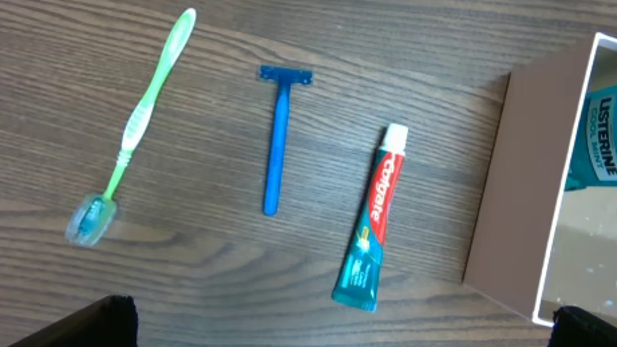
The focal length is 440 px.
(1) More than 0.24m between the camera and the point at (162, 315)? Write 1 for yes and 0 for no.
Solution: 1
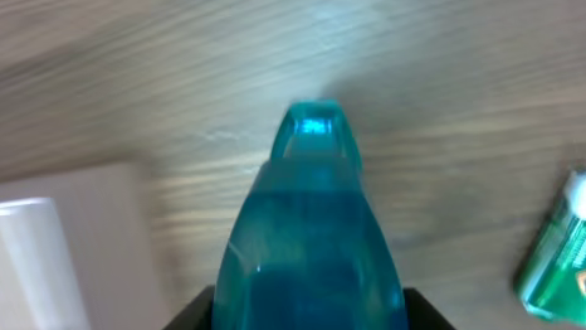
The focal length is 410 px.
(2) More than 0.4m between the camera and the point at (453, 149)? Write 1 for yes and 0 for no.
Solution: 0
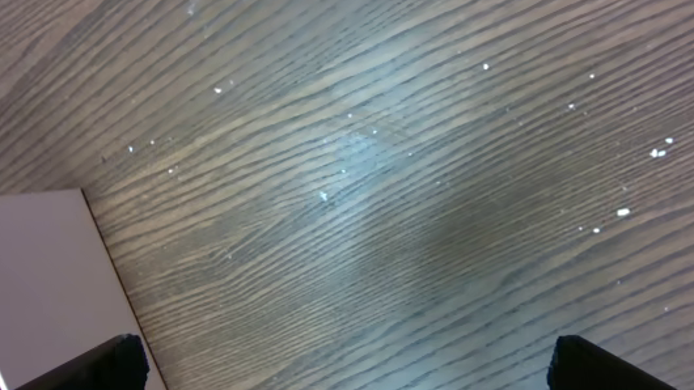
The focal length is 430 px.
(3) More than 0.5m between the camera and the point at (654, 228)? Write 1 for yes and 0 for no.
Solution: 0
